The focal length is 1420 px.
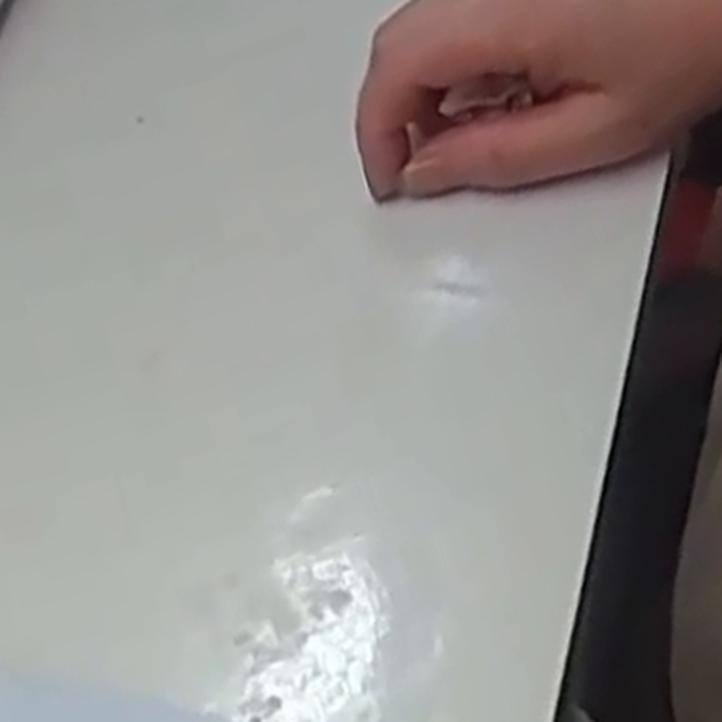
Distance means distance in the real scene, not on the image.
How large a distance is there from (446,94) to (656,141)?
0.065m

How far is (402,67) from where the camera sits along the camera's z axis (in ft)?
1.317

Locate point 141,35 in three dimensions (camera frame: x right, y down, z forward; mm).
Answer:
(-77, -114, 493)

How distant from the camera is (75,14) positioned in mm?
488

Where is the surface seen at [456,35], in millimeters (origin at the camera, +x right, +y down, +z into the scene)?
(27, -93, 398)

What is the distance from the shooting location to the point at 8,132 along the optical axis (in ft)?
1.512

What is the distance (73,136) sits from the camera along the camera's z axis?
0.471 meters

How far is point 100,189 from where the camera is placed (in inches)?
18.43

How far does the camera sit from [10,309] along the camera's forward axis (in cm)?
45.2

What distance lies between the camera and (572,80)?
16.03 inches

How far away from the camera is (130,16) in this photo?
0.496 meters

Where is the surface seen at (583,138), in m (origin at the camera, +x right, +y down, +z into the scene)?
(0.066, -0.066, 0.413)

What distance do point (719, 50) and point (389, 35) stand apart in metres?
0.097

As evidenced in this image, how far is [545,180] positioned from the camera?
1.387 ft

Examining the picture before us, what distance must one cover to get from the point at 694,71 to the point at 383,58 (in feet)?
0.300

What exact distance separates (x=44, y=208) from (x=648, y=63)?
195 mm
